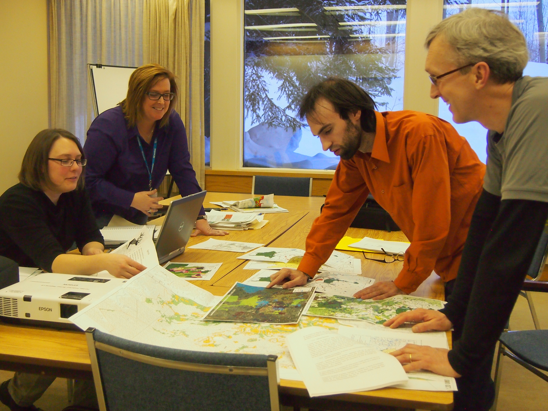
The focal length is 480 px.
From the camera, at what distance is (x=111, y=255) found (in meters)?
1.44

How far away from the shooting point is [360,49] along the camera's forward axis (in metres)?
4.77

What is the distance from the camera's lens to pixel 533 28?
4.49 m

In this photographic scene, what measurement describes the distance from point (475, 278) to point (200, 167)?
417cm

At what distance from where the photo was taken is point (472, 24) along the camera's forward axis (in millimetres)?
936

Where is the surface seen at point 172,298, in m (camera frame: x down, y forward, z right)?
(0.25, 1.30, -0.27)

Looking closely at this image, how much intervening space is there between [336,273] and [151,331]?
76cm

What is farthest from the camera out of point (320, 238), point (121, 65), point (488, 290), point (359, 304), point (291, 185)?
point (121, 65)

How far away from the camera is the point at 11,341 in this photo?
1.11 metres

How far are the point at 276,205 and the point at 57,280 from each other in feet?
7.07

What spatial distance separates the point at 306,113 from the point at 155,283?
0.76 m

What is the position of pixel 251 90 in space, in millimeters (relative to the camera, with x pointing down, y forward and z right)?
(-1199, 5042, -239)

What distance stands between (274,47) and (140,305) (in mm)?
4223

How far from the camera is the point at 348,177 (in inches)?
68.0

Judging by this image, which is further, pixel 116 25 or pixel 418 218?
pixel 116 25

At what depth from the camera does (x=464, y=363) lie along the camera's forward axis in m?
0.89

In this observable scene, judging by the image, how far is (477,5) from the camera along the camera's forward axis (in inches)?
183

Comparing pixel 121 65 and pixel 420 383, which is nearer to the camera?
pixel 420 383

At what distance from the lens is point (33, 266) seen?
1.80 meters

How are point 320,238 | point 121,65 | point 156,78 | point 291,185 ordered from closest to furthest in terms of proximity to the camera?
1. point 320,238
2. point 156,78
3. point 291,185
4. point 121,65

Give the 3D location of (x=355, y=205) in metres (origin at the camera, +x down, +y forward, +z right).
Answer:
(0.00, 1.75, 0.30)

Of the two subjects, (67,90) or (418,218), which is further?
(67,90)

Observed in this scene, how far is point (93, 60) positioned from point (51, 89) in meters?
0.53
